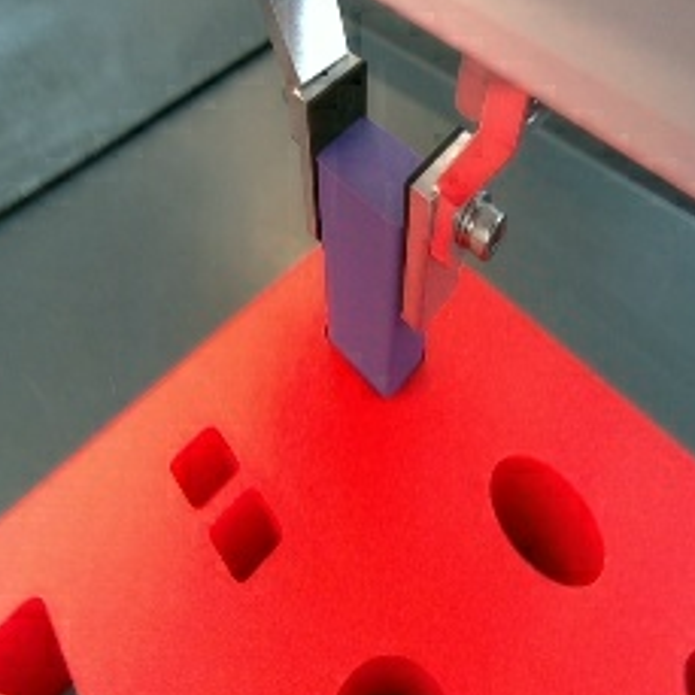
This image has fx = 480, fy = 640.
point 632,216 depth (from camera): 0.28 metres
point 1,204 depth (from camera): 0.30 metres
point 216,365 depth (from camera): 0.18 metres
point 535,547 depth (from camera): 0.18 metres
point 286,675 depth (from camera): 0.13 metres
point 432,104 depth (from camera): 0.34 metres
